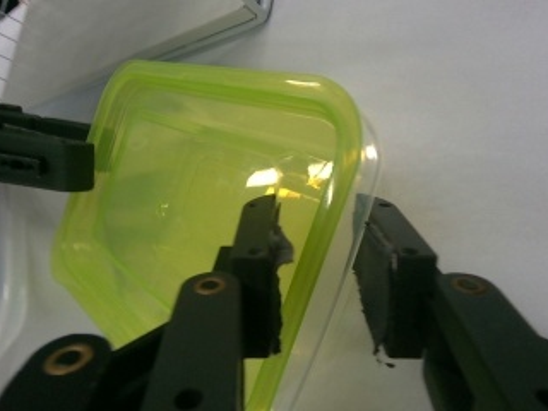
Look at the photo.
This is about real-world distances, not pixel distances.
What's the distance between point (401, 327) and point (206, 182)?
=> 12.4 cm.
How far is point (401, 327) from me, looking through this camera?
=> 7.3 cm.
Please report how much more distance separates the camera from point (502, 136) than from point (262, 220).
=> 3.6 cm.
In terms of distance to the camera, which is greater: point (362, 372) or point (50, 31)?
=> Point (50, 31).
